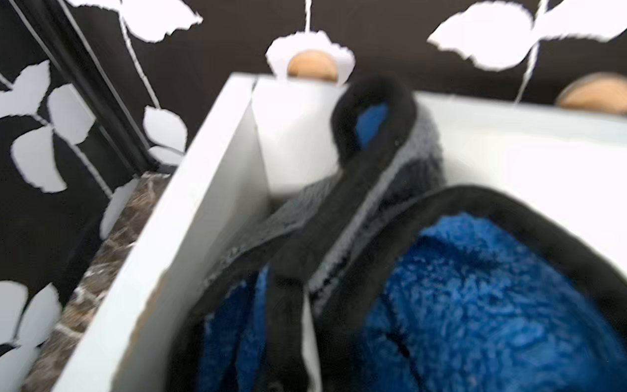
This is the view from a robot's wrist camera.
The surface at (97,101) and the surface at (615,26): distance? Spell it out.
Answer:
Twenty-three inches
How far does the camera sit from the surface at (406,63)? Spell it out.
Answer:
Thirteen inches
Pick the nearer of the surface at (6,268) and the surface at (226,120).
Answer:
The surface at (226,120)
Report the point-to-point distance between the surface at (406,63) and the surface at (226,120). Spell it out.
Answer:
Eleven inches
